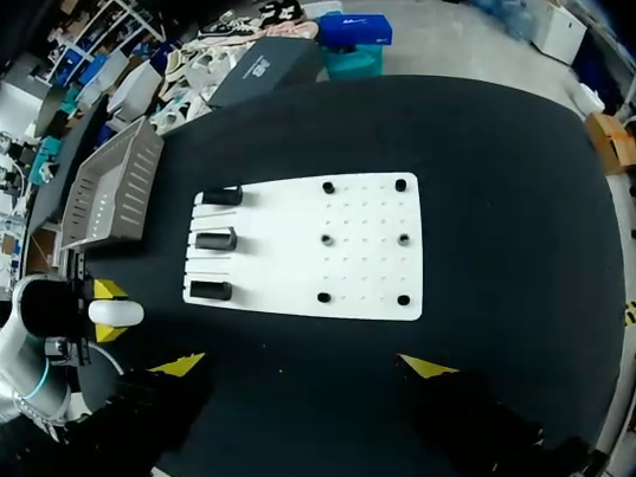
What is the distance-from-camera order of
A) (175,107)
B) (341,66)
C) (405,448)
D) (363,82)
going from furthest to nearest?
1. (341,66)
2. (175,107)
3. (363,82)
4. (405,448)

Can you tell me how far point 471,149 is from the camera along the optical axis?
25.9cm

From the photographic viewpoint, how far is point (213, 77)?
70.9cm

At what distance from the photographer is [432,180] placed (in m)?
0.263

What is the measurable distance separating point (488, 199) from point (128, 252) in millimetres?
575

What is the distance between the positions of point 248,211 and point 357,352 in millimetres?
211

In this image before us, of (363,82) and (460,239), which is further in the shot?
(363,82)

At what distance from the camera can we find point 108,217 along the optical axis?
0.431 m

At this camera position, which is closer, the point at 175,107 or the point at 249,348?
the point at 249,348

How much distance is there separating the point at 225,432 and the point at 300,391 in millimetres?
141

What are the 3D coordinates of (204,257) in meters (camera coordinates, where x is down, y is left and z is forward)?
(0.023, 0.150, 0.306)

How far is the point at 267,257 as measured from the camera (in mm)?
282

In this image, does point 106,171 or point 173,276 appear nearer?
point 173,276

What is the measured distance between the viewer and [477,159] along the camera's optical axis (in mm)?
254

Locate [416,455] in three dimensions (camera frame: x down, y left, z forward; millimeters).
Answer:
(240, -119, 187)

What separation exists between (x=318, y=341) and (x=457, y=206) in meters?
0.216

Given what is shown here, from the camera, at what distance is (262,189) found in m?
0.306

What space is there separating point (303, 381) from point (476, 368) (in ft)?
0.637

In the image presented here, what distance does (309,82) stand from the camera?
66.4 centimetres

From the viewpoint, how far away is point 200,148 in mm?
377

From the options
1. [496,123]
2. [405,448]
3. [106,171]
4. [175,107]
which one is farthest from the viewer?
[175,107]

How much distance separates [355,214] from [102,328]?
0.951ft

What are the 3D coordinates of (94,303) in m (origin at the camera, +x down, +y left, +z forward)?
(0.051, 0.197, 0.149)
